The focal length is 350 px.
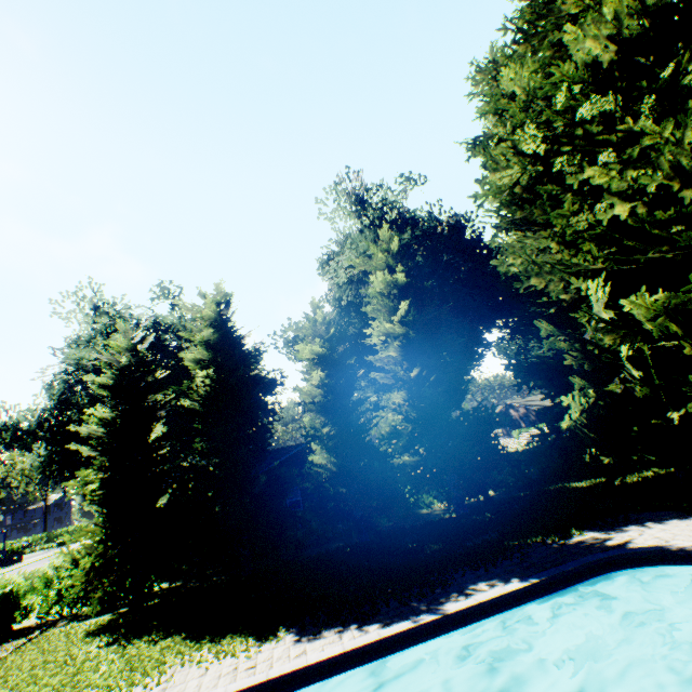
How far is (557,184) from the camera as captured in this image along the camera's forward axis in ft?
52.6

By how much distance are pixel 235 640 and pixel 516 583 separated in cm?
751

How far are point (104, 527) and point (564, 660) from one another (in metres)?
16.3

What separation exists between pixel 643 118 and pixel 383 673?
1817 cm

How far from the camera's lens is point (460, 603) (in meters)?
8.39

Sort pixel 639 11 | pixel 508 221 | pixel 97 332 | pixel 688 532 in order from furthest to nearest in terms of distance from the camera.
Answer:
pixel 97 332 > pixel 508 221 > pixel 639 11 > pixel 688 532

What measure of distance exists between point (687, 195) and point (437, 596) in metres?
14.4

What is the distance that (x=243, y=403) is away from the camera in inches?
656

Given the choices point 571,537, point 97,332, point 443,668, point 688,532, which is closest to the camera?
point 443,668

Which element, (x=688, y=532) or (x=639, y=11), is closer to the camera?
(x=688, y=532)

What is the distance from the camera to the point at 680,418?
533 inches

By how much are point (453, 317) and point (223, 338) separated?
23.6m

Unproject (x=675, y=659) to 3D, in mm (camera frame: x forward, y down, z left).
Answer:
(7992, 7230, -7605)

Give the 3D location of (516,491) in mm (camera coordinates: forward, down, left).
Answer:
(19781, 8314, -9736)

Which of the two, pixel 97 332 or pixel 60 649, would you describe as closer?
pixel 60 649

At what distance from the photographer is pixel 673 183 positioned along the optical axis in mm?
11016

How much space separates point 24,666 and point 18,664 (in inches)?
23.1

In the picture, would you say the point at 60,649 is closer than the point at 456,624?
No

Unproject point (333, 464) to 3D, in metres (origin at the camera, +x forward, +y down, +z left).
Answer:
(16.66, 5.70, 0.60)

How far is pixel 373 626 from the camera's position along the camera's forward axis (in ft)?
27.4

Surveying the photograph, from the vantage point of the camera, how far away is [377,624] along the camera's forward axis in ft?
27.6

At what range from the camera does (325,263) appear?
1431 inches

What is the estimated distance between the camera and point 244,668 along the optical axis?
25.6 feet
